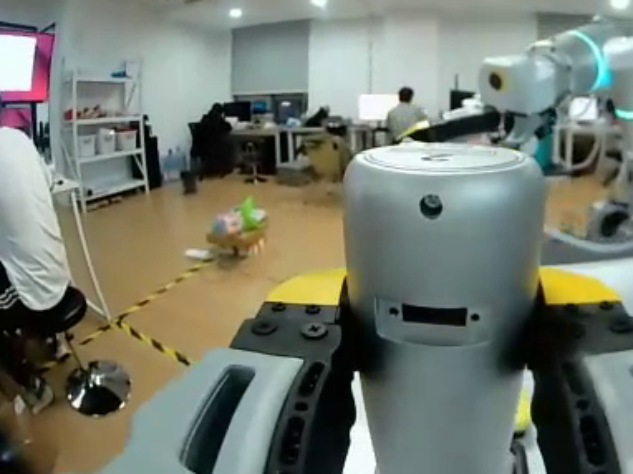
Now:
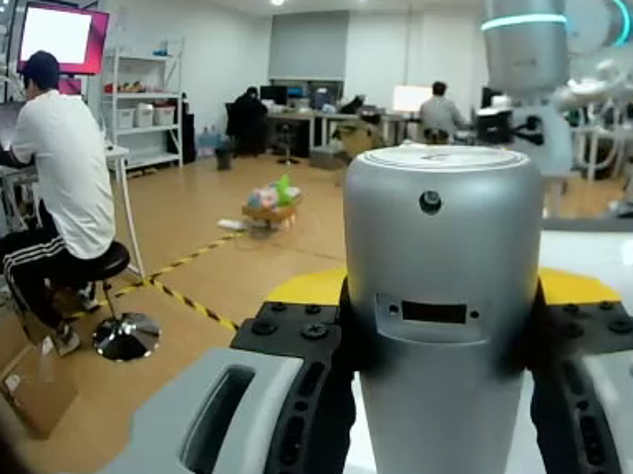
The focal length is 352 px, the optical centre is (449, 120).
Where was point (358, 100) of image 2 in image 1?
[323, 111]
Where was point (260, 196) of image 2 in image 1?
[225, 222]
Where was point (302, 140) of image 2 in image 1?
[268, 156]
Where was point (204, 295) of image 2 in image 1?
[173, 337]
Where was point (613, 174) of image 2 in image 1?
[595, 171]
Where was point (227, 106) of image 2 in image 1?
[191, 126]
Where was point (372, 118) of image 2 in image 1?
[337, 130]
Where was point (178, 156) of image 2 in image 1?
[143, 182]
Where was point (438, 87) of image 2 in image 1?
[404, 93]
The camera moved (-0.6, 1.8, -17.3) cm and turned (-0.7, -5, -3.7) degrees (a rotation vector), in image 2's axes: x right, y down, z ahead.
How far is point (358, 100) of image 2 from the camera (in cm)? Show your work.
In image 1: (323, 111)
Lens distortion: small
With the camera's turn undone = (323, 111) rotated by (0.7, 5, 3.7) degrees = (358, 100)
Disparity in x = 358 − 358 = 0 px, too small to triangulate
Depth ≈ 516.0 cm
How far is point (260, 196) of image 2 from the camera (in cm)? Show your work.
In image 1: (225, 222)
Lens distortion: too large to triangulate
Depth ≈ 230.8 cm
